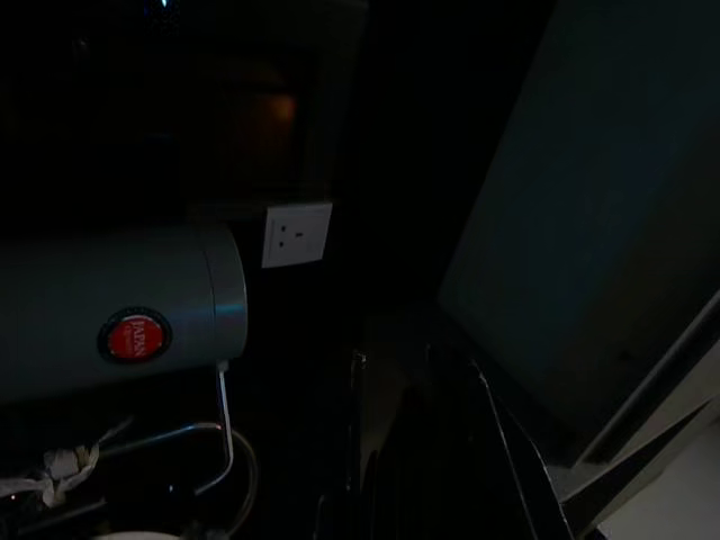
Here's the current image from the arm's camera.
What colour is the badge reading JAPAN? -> The badge is red with a dark rim.
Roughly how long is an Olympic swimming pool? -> An Olympic swimming pool is 50 metres long.
What's the distance from my viewpoint to the spot at pixel 577,312, in centimetres? A rough figure will do. Don't use digits. -> fifty-seven centimetres
what depth is the spot at pixel 42,331 at
(Unit: centimetres) A rough figure will do. Don't use digits. -> thirty-one centimetres
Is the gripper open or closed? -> It's too dark to tell whether the gripper is open or closed.
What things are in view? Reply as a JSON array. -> ["grey cylinder", "wall socket", "bent metal rod", "thin curved tube or cable", "crumpled pale material"]
